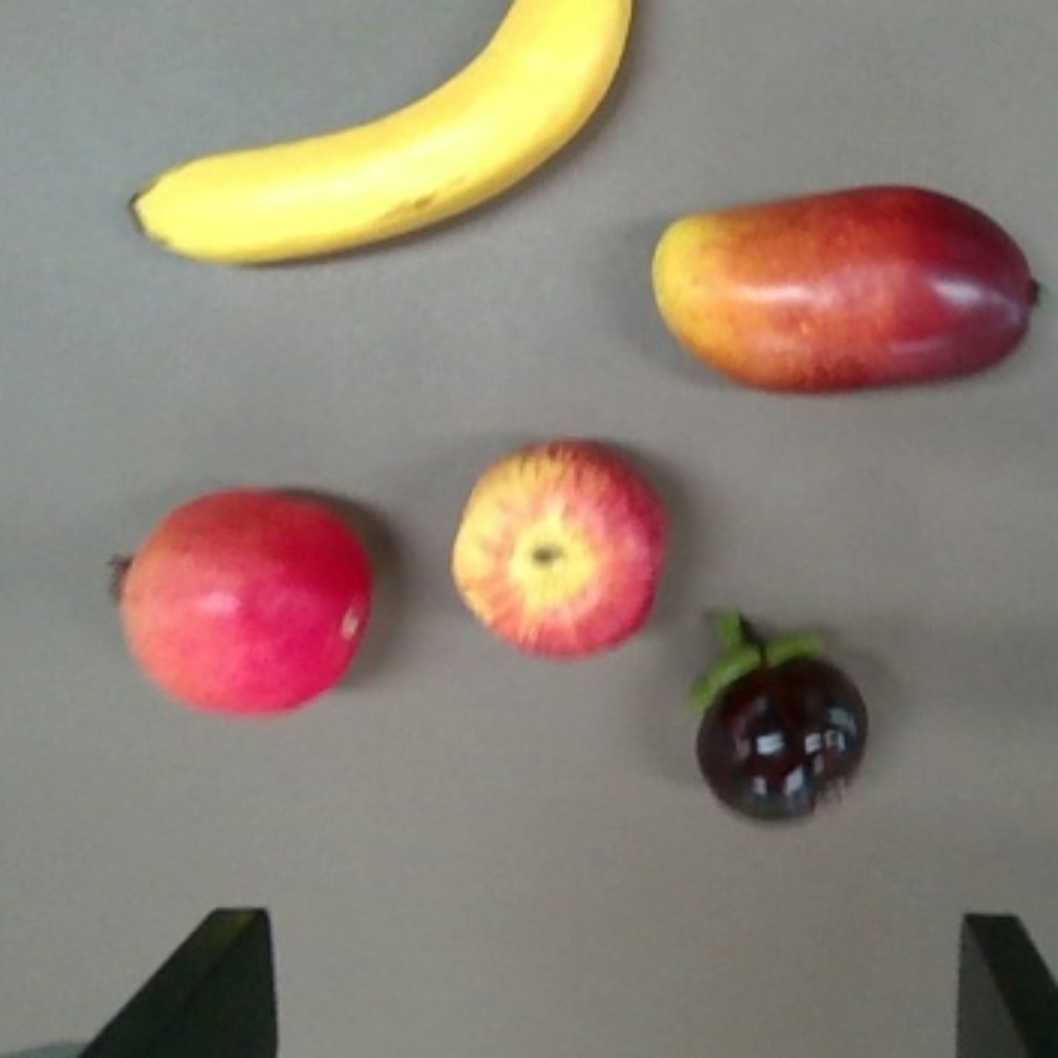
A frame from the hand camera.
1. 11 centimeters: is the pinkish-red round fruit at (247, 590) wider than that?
No
